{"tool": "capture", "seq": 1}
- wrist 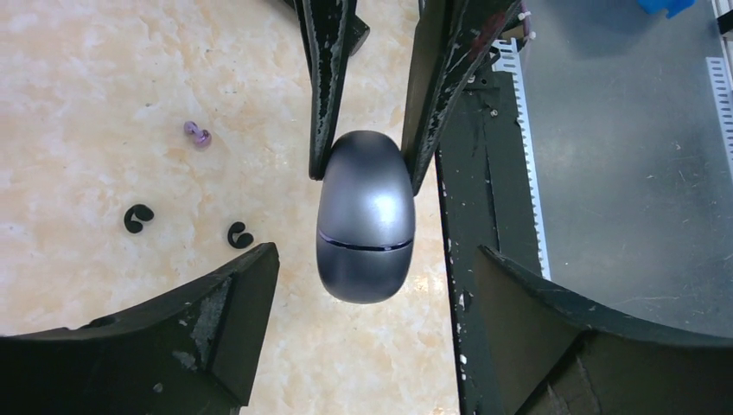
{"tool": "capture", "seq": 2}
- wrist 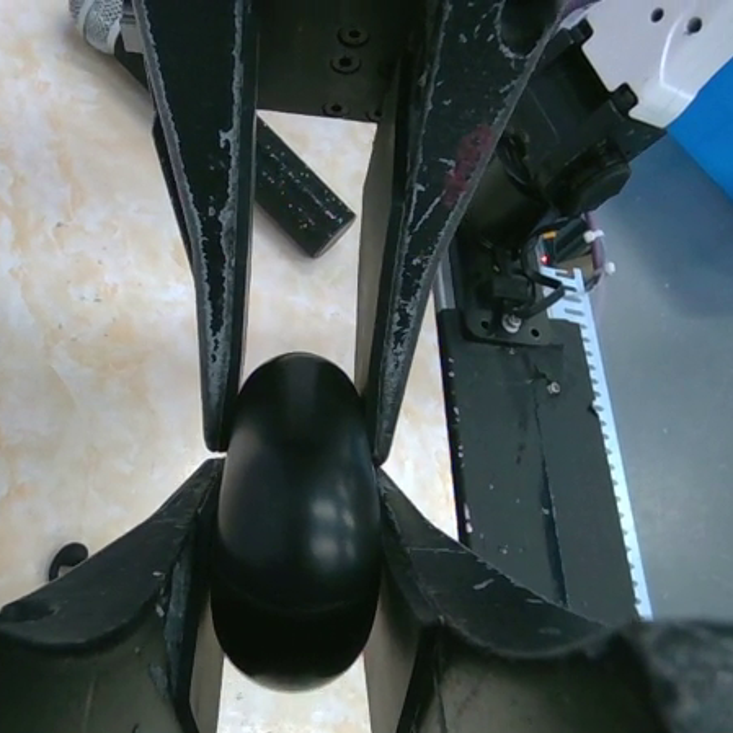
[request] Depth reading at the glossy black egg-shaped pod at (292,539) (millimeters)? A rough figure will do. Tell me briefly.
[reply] Roughly 101mm.
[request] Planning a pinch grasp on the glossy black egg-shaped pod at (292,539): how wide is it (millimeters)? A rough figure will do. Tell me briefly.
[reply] Somewhere near 25mm.
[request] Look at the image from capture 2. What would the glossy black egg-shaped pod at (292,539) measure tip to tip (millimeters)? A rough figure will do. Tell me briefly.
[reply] Roughly 58mm.
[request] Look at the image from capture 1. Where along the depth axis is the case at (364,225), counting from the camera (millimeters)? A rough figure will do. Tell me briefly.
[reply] 93mm, roughly.
